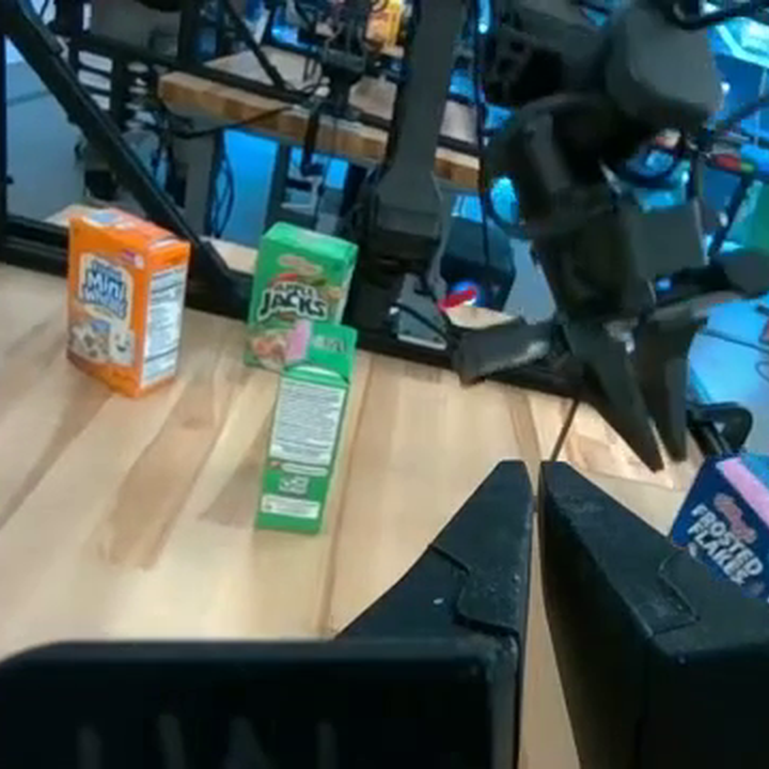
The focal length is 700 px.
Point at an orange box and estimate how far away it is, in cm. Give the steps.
Location: (127, 257)
Endpoints: (113, 390), (132, 216)
Apparent span = √((132 − 113)² + (390 − 216)²) = 175 px
Physical span ≈ 13.3 cm
Depth = focal length × physical span / apparent span = 700 × 13.3 / 175 = 53.2 cm
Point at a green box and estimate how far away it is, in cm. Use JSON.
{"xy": [317, 381], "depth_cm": 40.3}
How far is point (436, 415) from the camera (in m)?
0.639
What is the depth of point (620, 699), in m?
0.067
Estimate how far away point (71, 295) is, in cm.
52.0
